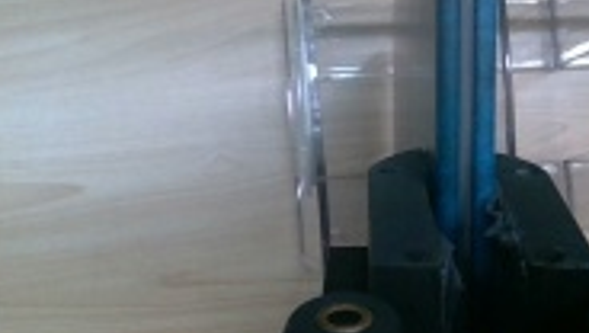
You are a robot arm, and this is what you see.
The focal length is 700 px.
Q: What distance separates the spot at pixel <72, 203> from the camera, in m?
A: roughly 0.382 meters
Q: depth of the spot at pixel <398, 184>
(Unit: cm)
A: roughly 10.7 centimeters
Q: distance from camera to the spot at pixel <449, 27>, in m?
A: roughly 0.097 meters
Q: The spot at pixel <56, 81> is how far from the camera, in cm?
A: roughly 38.8 centimeters
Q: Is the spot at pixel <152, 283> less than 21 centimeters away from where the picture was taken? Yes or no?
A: no
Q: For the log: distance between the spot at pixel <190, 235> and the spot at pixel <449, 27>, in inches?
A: roughly 11.9 inches
